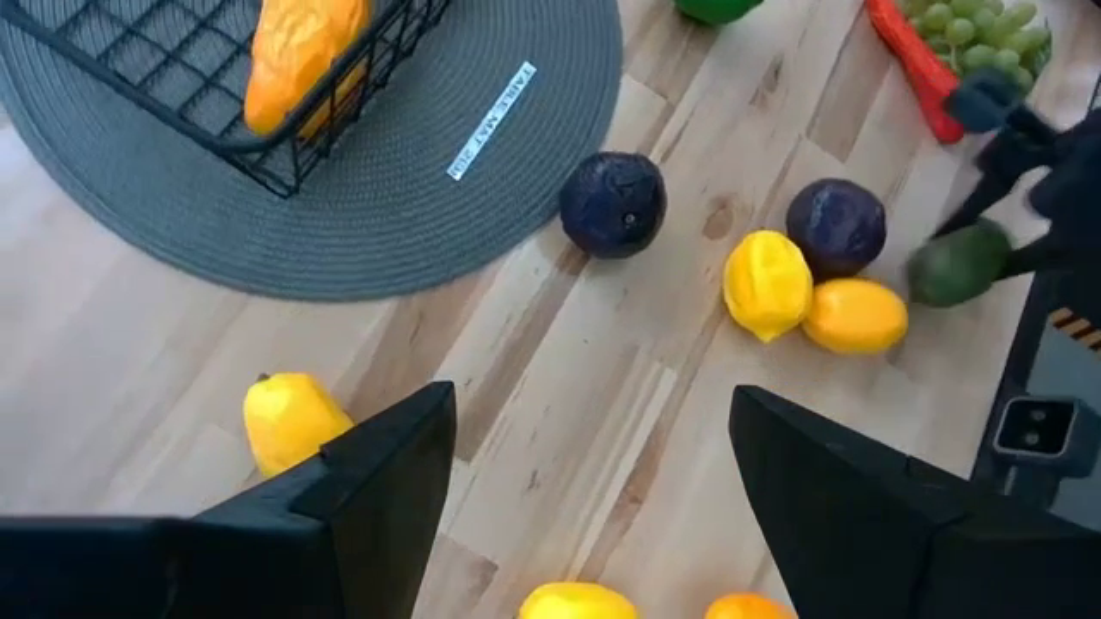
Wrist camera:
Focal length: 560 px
(1) How wide is the green fruit located at column 953, row 269, for grasping purposes? In cm, please. Just the number.
Solution: 4.3
(2) Jaw opening for the yellow lemon located at column 766, row 274? In cm, please. Just the number.
Solution: 5.6
(3) Where along the depth axis is the green fruit located at column 953, row 269, counting from the camera? In cm, please. Just the number.
Solution: 35.7
